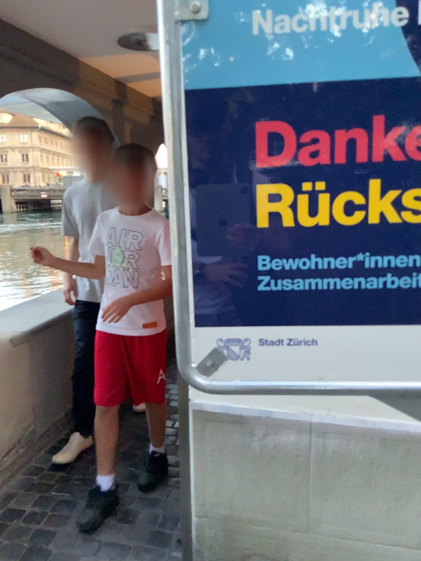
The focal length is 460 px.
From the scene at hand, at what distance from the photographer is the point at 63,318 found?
8.81 feet

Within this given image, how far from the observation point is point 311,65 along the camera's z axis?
716mm

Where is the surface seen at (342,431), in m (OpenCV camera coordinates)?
(0.39, 0.46, 1.36)

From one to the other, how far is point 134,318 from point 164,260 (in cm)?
29

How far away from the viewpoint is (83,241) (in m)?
2.47

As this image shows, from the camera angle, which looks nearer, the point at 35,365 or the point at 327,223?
the point at 327,223

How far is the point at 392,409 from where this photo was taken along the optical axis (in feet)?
4.03

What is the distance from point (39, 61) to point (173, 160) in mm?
2122

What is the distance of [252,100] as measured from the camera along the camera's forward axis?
0.73 m

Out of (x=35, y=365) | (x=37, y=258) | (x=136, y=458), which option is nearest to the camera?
(x=37, y=258)

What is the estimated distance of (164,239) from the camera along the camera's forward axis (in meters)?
2.02

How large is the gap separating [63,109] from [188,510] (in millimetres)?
2516

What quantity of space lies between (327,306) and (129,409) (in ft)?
5.65

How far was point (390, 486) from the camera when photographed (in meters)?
1.36

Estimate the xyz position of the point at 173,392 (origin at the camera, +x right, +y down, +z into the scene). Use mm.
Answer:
(-127, 413, 1620)

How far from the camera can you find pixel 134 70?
9.88ft

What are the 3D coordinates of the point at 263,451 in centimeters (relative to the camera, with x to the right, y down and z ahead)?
(17, 55, 143)

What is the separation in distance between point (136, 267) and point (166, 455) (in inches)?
35.7

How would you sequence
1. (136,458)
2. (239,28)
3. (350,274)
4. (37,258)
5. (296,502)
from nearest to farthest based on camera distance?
(239,28) < (350,274) < (296,502) < (37,258) < (136,458)

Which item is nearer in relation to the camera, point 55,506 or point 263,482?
point 263,482

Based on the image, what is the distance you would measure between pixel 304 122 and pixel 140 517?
1826 mm

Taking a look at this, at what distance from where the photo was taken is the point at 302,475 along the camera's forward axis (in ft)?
4.65

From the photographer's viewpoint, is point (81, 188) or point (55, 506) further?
point (81, 188)
